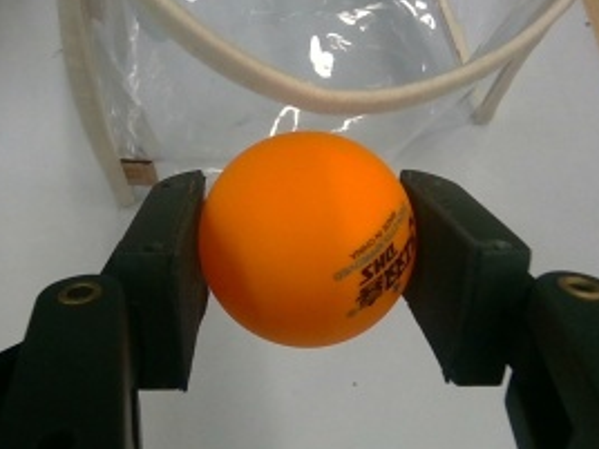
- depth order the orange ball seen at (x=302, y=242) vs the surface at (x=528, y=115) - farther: the surface at (x=528, y=115)
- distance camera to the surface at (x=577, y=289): 75 mm
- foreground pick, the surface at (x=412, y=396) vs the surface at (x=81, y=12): the surface at (x=81, y=12)
